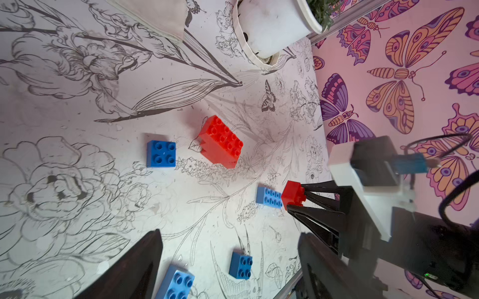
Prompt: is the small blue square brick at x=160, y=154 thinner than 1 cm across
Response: nope

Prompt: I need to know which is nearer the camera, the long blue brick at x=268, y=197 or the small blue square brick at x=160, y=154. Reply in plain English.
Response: I'd say the small blue square brick.

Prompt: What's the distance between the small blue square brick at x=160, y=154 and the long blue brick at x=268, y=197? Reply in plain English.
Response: The distance is about 23.1 cm.

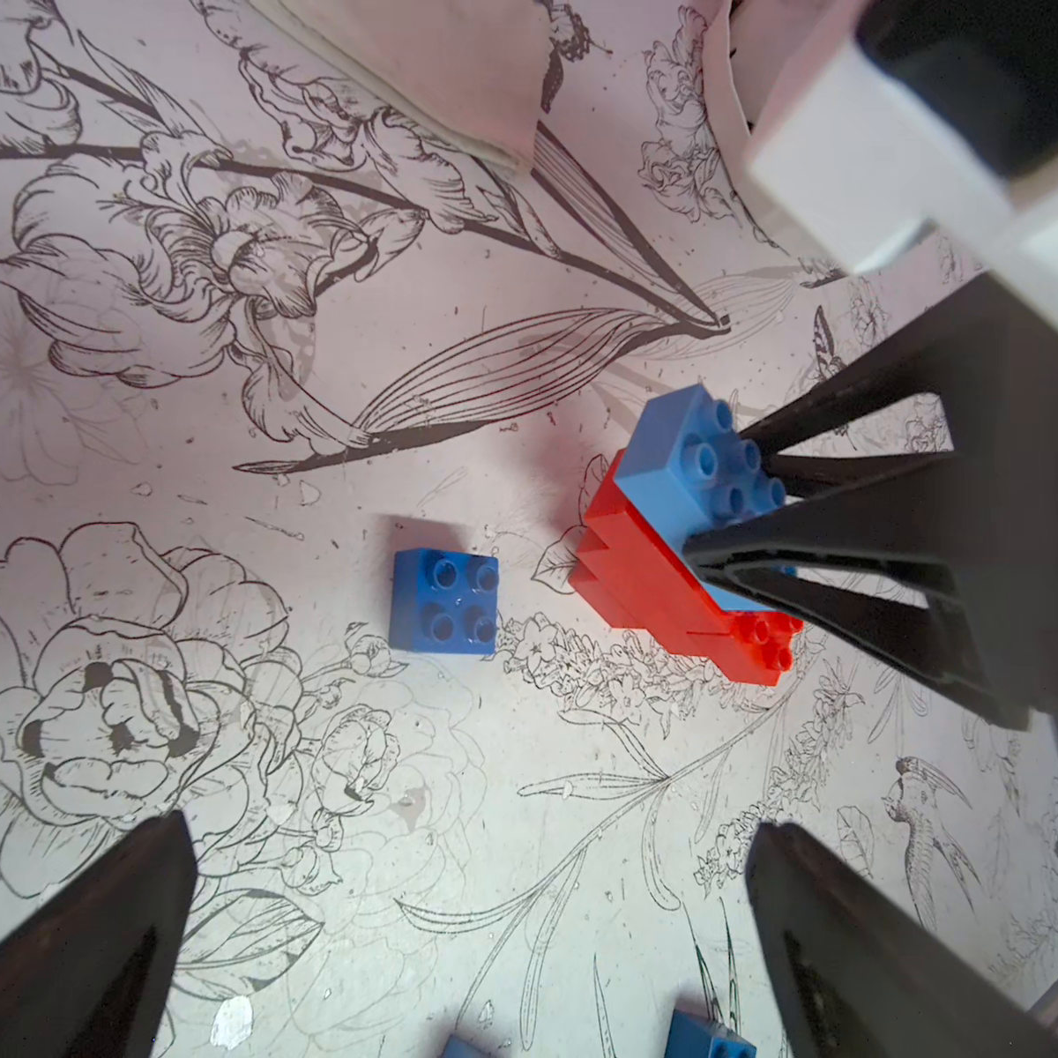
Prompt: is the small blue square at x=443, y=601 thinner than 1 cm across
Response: nope

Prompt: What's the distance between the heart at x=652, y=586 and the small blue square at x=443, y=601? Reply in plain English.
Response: The distance is about 7.7 cm.

